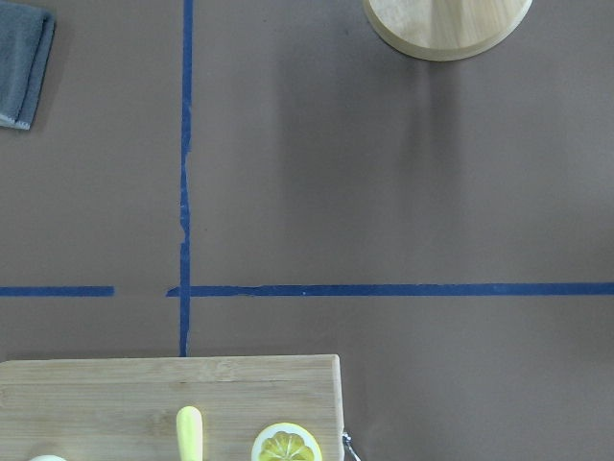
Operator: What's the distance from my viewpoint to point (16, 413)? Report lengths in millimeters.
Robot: The depth of point (16, 413) is 417 millimeters.
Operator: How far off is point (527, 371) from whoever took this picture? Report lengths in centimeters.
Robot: The distance between the lens and point (527, 371) is 36 centimeters.
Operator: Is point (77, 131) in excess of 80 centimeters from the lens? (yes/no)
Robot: No
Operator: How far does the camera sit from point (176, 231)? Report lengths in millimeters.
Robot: The camera is separated from point (176, 231) by 422 millimeters.
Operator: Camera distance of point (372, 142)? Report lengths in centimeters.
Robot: Looking through the camera, point (372, 142) is about 40 centimeters away.
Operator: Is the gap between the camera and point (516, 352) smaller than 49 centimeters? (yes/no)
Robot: Yes
